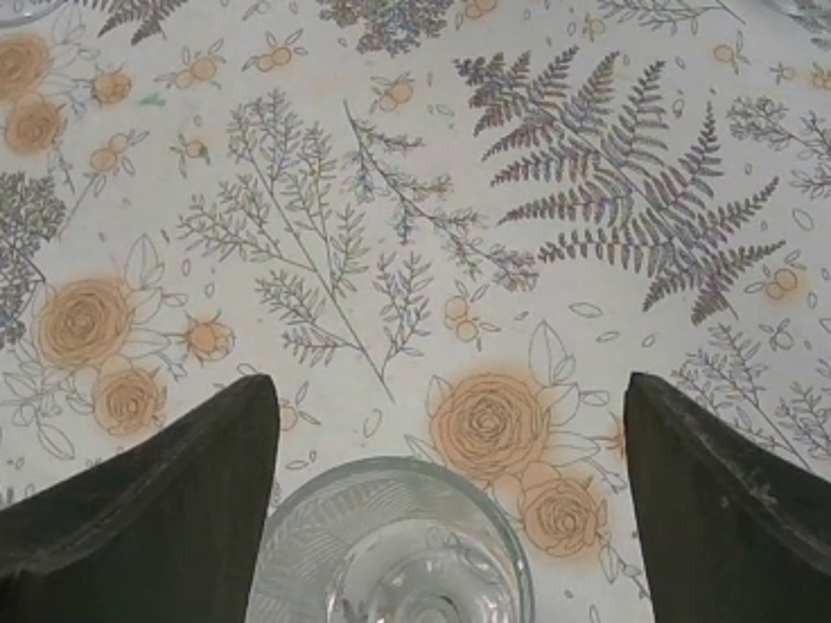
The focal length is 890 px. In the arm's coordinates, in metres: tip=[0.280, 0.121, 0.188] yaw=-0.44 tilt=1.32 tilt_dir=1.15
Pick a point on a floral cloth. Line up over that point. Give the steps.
Floral cloth: at (414, 136)
Spot straight below the gripper: (477, 479)
Offset right in the image: about -0.033 m
Offset up in the image: about 0.171 m
Image right, in the arm's axes = (cos(yaw), sin(yaw)) = (cos(-0.44), sin(-0.44)) = (0.905, -0.426)
Image up, in the arm's axes = (-sin(yaw), cos(yaw)) = (0.426, 0.905)
Move = offset right * image right + offset up * image up = -0.033 * (0.905, -0.426) + 0.171 * (0.426, 0.905) = (0.043, 0.169) m
Goal = tip + move = (0.280, 0.121) + (0.043, 0.169) = (0.323, 0.290) m
Length of the move = sqrt(0.043^2 + 0.169^2) = 0.174 m
Lined up to begin with (within 0.02 m)? 0.174 >= 0.02, so no
